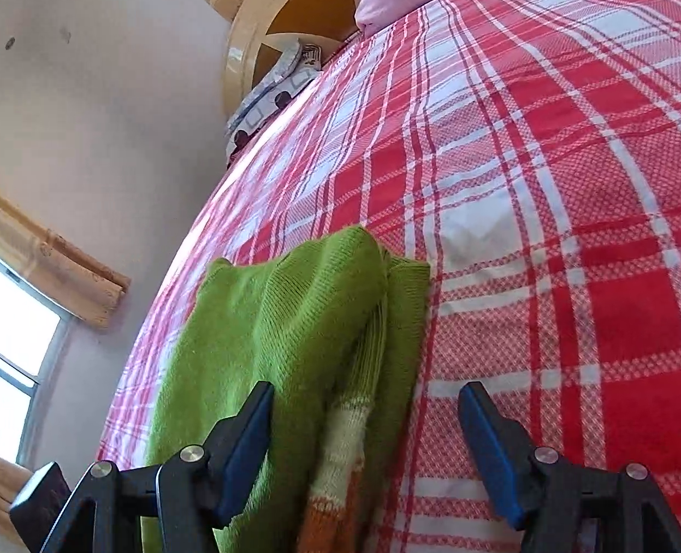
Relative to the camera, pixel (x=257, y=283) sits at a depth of 22 cm.
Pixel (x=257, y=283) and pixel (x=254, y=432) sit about 14 cm from each other.
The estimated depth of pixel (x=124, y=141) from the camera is 183 cm.
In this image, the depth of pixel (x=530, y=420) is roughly 9 cm.
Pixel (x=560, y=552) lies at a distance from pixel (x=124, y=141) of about 256 cm.
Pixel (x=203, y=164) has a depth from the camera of 208 cm.
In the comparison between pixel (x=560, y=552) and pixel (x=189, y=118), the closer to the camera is pixel (x=560, y=552).
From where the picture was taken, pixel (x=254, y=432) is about 9 cm away.
